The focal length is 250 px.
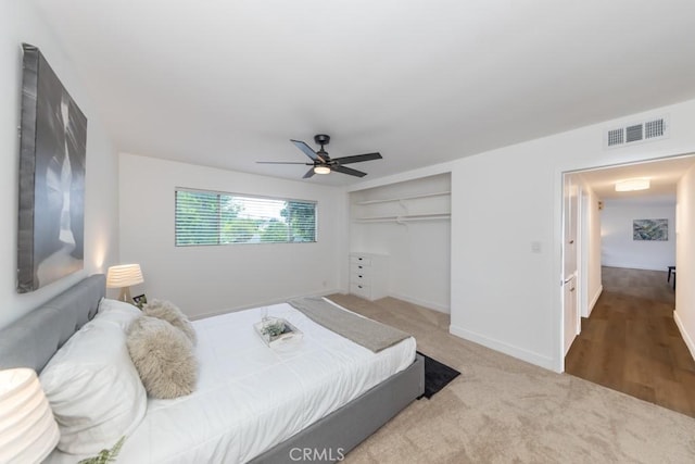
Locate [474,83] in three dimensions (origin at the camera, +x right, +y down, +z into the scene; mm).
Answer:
(860, -1012, 1718)

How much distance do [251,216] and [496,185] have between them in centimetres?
373

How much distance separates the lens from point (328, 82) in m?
1.71

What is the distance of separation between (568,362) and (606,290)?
14.1 feet

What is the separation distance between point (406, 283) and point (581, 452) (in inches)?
131

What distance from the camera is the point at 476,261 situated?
3.21 m

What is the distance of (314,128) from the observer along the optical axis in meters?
2.41

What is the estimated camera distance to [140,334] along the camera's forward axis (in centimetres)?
138

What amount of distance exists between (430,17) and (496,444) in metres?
2.54

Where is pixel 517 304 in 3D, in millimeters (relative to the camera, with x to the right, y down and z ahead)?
(1911, 818, 2840)

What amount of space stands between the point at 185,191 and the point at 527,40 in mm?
4159

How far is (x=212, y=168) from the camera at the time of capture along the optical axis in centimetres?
390

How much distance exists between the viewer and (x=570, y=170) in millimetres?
2463

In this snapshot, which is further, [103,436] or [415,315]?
[415,315]

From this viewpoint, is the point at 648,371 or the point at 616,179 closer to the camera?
the point at 648,371

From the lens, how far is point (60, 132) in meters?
1.30

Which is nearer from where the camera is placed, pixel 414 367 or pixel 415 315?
pixel 414 367

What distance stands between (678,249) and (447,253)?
3.22 meters

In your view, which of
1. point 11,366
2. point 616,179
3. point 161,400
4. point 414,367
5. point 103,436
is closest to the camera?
point 11,366

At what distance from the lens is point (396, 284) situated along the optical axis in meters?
5.07

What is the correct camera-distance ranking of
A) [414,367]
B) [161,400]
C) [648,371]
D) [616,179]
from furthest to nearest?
1. [616,179]
2. [648,371]
3. [414,367]
4. [161,400]

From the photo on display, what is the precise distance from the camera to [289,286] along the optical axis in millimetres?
4773

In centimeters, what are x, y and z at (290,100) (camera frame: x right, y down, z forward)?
(-44, -101, 195)
